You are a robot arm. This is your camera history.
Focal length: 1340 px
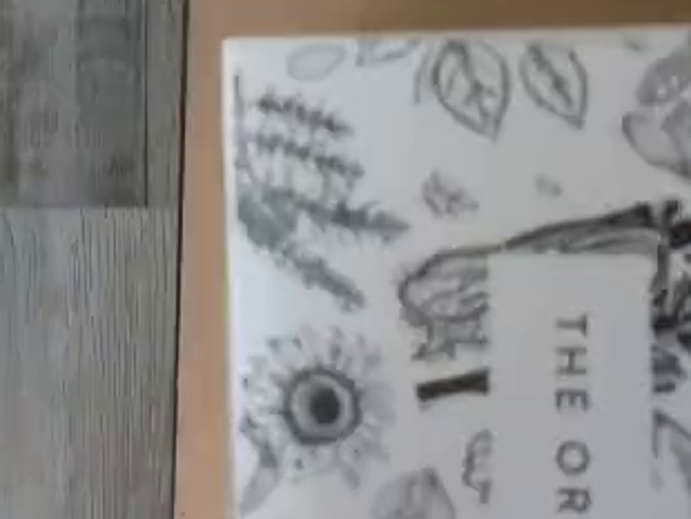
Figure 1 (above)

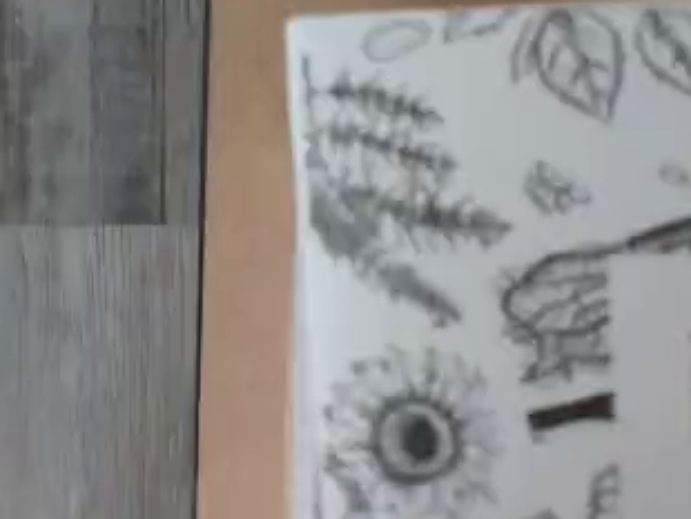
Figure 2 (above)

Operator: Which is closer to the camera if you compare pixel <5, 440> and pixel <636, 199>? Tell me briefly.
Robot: Looks like pixel <636, 199>.
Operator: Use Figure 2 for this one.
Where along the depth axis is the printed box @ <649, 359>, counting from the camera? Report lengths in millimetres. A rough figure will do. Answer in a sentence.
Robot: I'd say 108mm.
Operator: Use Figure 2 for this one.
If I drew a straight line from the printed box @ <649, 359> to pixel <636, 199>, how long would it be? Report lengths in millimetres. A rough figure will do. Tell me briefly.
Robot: About 13mm, straight-line.
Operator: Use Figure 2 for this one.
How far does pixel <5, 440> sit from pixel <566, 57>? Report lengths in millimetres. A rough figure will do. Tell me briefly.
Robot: Around 287mm.
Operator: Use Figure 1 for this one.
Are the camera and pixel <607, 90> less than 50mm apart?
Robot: no
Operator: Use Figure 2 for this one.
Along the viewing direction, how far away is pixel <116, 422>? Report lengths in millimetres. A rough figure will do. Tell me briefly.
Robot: About 366mm from the camera.
